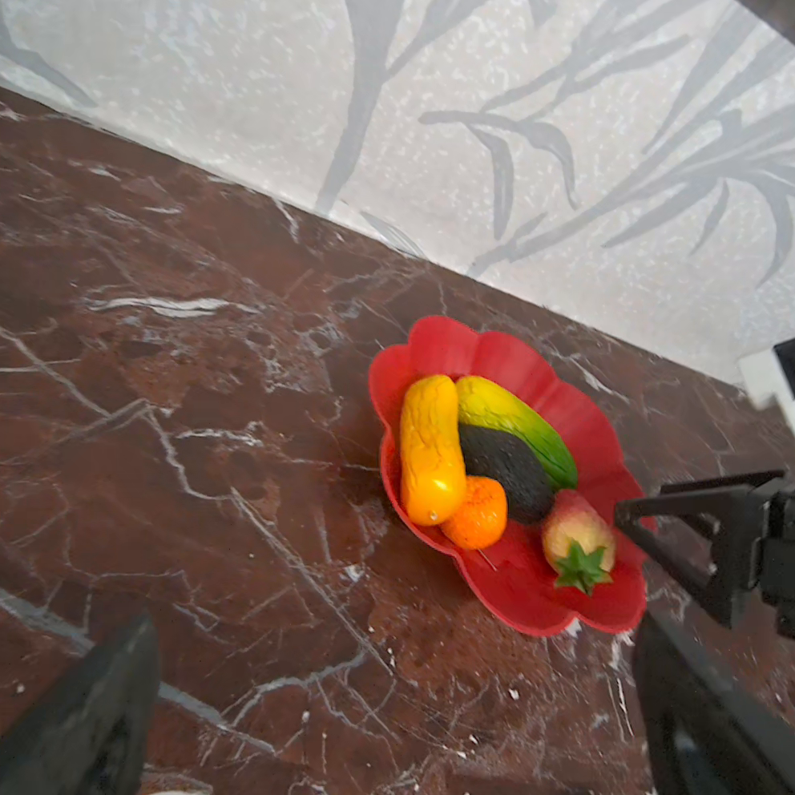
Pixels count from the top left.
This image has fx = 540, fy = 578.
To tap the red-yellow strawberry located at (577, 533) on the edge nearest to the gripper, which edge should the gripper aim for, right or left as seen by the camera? Left
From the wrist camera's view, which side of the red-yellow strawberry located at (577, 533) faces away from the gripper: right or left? Right
